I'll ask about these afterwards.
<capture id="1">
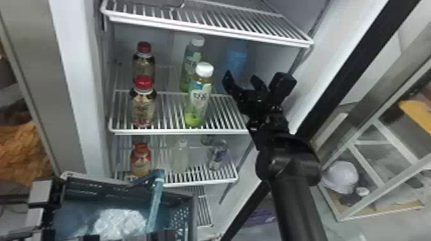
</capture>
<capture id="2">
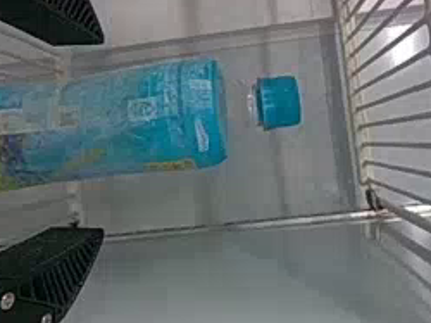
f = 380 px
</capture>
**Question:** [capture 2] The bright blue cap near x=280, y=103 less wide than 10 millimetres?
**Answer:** no

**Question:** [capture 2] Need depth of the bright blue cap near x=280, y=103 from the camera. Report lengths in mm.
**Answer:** around 203 millimetres

